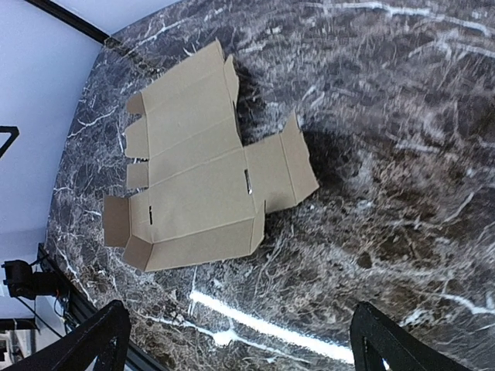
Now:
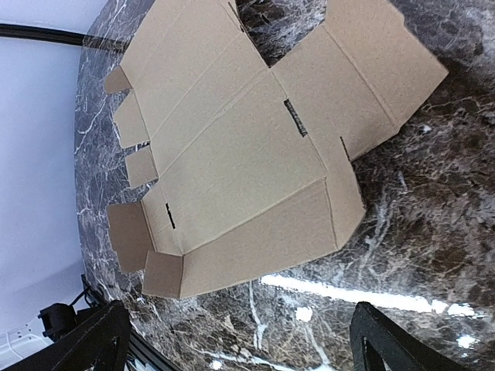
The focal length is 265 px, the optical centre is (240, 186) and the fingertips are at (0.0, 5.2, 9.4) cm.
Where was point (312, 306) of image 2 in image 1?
[230, 289]
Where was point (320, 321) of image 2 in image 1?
[233, 298]
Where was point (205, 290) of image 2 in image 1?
[165, 267]
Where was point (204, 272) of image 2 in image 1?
[166, 256]
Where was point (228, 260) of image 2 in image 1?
[186, 250]
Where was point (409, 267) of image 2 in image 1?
[286, 275]
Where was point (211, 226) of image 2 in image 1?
[178, 229]
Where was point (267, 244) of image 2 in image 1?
[213, 245]
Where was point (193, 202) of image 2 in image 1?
[170, 211]
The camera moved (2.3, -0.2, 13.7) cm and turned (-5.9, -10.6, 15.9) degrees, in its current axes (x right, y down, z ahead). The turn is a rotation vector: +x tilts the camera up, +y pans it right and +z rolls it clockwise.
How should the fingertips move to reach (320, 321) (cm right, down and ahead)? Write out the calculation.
Match in image 1: (233, 298)
Lens distortion: noticeable, but triangulation still works here
Without the rotation = (233, 298) rotated by (5.9, 10.6, -15.9) degrees = (308, 260)
Disparity in y = 260 - 321 = -61 px
Pixels from centre = 260 - 186 = 74 px
Depth = (focal length * move down - pixels from centre * move ahead) / disparity = (265 * (-0.2) - 74 * 13.7) / (-61) = (-53 - 1013.8) / (-61) = -1066.8 / (-61) = 17.5 cm
Right of the camera ≈ 6.0 cm
Down from the camera ≈ 10.1 cm
Offset = (right, down, depth) - fingertips = (6.0, 10.1, 17.5) - (0.0, 5.2, 9.4) = (6.0, 4.9, 8.1) cm
Would the fingertips close on that exact spot? no
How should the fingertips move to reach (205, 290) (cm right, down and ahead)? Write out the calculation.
Match in image 1: (165, 267)
Lens distortion: small
Without the rotation = (165, 267) rotated by (5.9, 10.6, -15.9) degrees = (236, 246)
Disparity in y = 246 - 290 = -44 px
Pixels from centre = 246 - 186 = 60 px
Depth = (focal length * move down - pixels from centre * move ahead) / disparity = (265 * (-0.2) - 60 * 13.7) / (-44) = (-53 - 822) / (-44) = -875 / (-44) = 19.9 cm
Right of the camera ≈ -2.8 cm
Down from the camera ≈ 8.3 cm
Offset = (right, down, depth) - fingertips = (-2.8, 8.3, 19.9) - (0.0, 5.2, 9.4) = (-2.8, 3.1, 10.5) cm
Would the fingertips close on that exact spot? no
